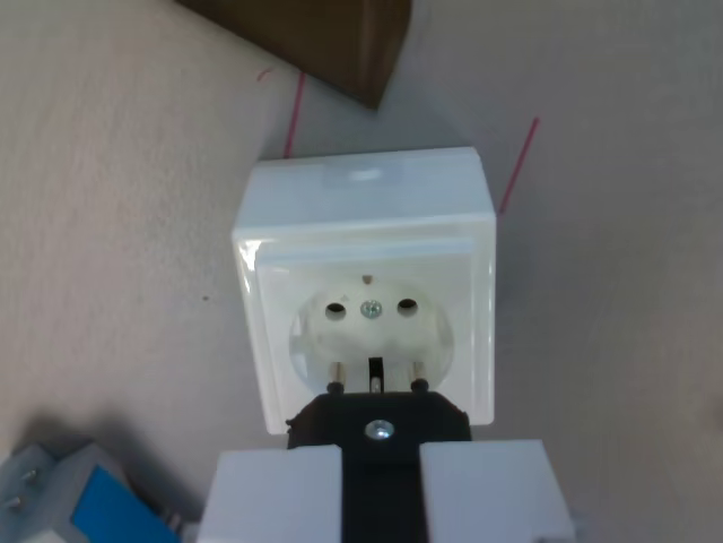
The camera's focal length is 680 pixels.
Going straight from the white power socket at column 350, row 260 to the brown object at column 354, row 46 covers 5.7 centimeters.
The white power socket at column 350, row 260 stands 5.2 centimeters high.
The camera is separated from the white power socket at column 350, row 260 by 15.0 centimeters.
